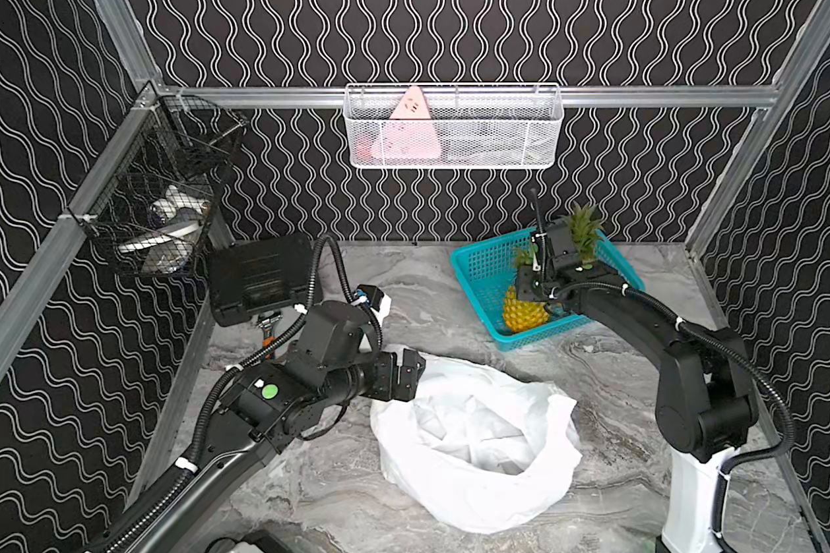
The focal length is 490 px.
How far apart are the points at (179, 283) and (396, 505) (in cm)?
66.3
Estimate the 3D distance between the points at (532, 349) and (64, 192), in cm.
86.0
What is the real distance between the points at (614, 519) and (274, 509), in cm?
57.6
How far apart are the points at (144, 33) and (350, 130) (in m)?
0.404
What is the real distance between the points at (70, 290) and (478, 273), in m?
0.757
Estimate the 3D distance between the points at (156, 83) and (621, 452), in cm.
110.1
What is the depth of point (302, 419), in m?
0.503
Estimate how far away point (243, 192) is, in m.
1.156
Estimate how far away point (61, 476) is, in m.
0.715
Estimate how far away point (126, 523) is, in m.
0.418
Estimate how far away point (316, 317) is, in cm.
52.6
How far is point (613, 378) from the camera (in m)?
0.999
